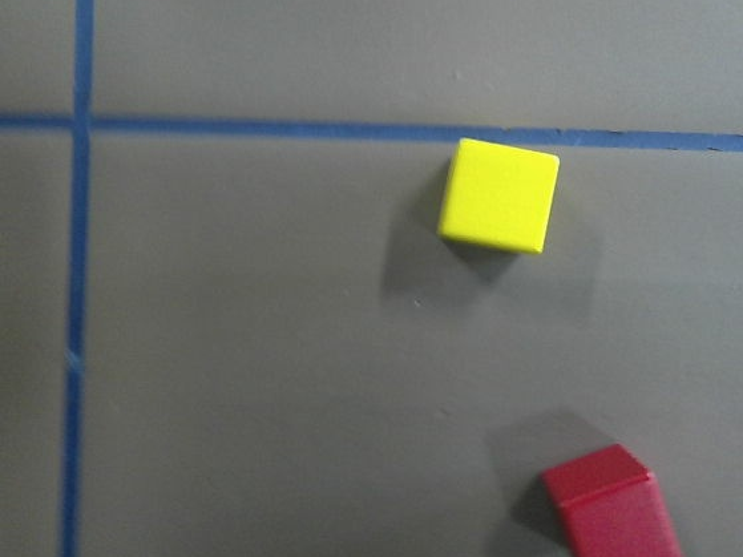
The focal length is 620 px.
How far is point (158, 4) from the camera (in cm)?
33.9
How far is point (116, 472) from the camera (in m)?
0.341
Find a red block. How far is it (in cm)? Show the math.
Position in the image: (606, 496)
Opposite edges: (566, 533), (661, 497)
Size in the image = sqrt((661 - 566)**2 + (533 - 497)**2) = 102 px
Real size ~ 4.9 cm
Distance from the camera = focal length * real size / size in the image = 620 * 4.9 / 102 = 29.8 cm
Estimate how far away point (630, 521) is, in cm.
30.0
